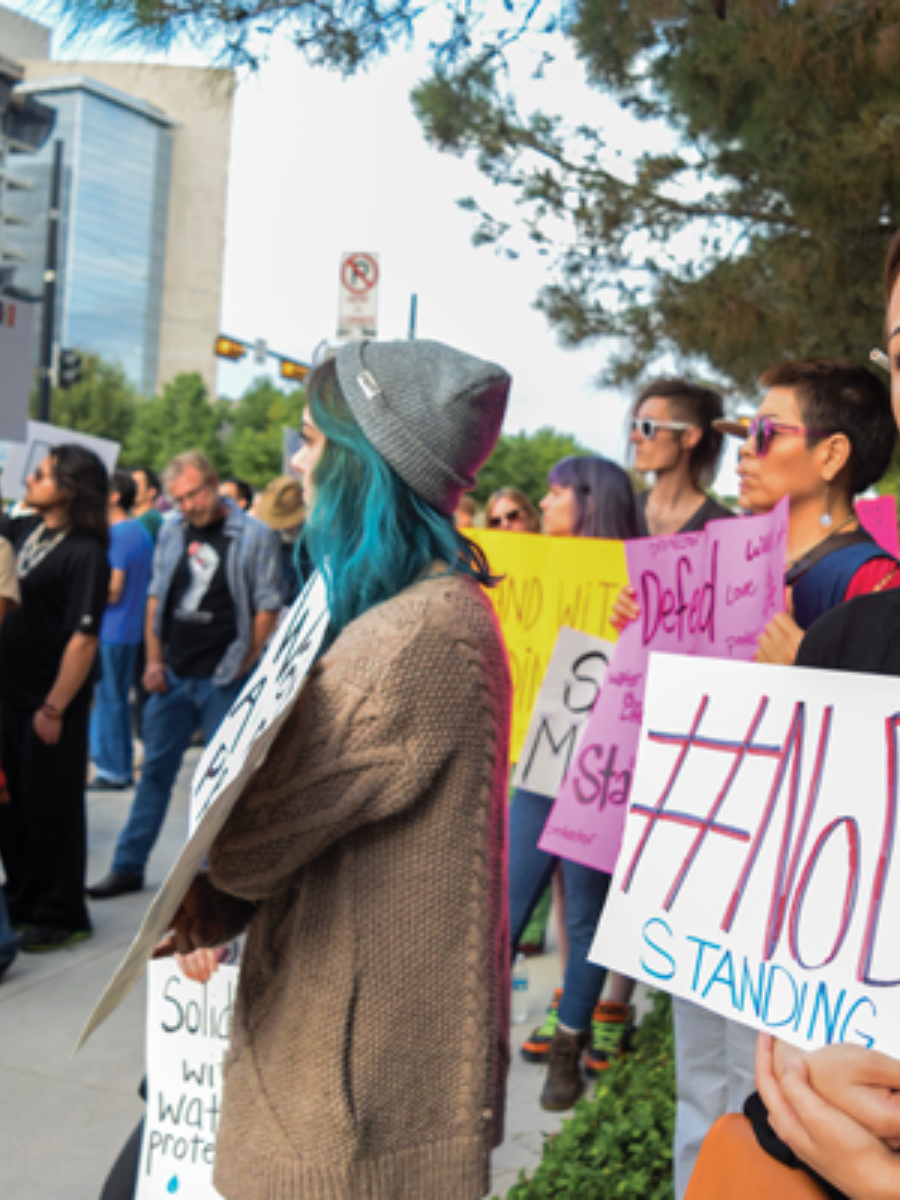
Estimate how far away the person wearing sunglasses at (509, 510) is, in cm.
698.4
